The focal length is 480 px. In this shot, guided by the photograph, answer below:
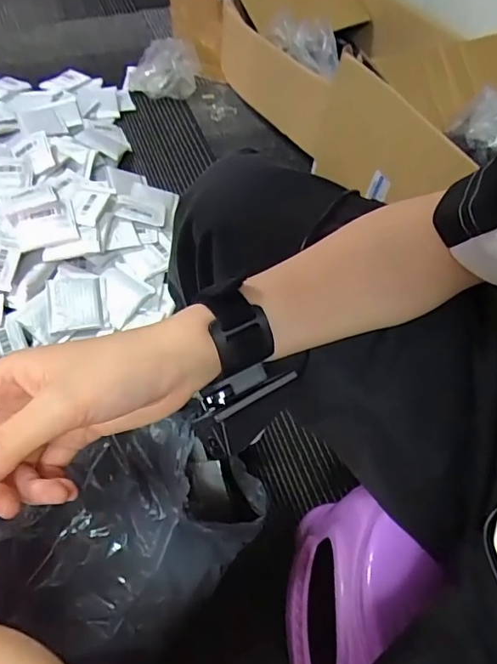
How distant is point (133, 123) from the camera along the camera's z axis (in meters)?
1.348

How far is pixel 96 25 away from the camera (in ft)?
5.598

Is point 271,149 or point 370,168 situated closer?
point 271,149

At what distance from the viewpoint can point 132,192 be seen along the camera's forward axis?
1.107 meters

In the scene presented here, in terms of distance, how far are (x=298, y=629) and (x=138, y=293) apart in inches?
24.54

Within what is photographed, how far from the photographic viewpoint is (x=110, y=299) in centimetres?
93.7

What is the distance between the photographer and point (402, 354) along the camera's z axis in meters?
0.352

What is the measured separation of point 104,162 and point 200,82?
44.9cm

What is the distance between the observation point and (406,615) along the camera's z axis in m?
0.429

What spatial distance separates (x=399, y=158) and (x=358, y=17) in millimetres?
464

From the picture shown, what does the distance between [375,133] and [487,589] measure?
1.350 meters

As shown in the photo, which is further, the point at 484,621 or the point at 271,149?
the point at 271,149

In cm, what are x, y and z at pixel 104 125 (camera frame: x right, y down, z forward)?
(-38.5, -55.4, 128.9)

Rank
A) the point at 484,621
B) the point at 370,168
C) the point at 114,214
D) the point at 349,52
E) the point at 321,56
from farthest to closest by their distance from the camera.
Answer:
1. the point at 370,168
2. the point at 321,56
3. the point at 114,214
4. the point at 349,52
5. the point at 484,621

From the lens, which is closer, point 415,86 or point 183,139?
point 415,86

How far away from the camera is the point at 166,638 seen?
0.570m

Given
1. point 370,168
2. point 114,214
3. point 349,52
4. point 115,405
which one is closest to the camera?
point 115,405

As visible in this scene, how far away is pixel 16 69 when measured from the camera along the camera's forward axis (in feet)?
5.701

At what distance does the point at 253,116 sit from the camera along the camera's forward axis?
1.306 meters

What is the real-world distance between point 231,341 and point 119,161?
1082 millimetres

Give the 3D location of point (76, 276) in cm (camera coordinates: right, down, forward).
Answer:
(-34.0, -11.0, 95.7)

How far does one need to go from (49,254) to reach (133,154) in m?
0.433

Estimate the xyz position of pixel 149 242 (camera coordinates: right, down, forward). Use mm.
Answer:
(-209, -187, 1011)
